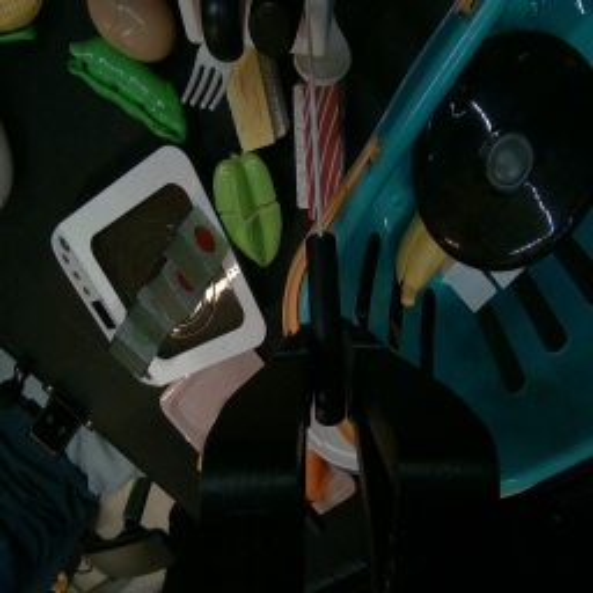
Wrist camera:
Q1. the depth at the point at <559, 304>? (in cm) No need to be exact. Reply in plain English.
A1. I'd say 24 cm.

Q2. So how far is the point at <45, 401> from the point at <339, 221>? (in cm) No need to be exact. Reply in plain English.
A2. Just about 46 cm.

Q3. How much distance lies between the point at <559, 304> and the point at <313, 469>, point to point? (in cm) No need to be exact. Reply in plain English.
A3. Best guess: 26 cm.

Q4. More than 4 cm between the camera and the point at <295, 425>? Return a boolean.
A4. True

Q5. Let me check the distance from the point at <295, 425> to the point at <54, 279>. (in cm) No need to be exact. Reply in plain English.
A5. Best guess: 40 cm.

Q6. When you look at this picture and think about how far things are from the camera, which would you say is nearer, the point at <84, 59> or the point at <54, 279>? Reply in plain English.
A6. It's the point at <84, 59>.

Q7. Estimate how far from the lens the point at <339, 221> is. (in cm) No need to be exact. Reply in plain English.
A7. Approximately 18 cm.

